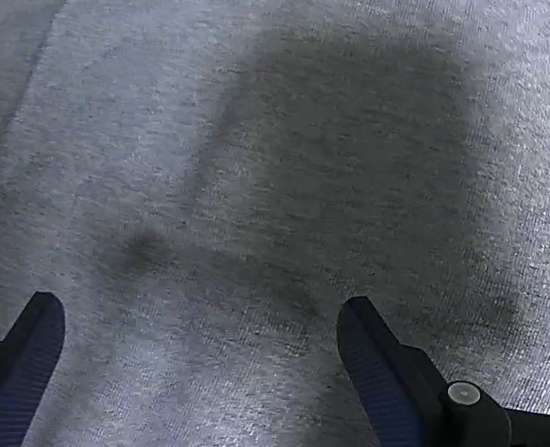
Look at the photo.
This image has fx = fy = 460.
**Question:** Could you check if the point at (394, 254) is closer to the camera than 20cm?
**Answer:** Yes.

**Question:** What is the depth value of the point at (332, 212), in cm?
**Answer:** 15

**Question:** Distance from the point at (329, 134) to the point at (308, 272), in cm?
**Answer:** 5

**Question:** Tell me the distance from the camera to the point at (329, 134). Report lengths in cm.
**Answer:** 16

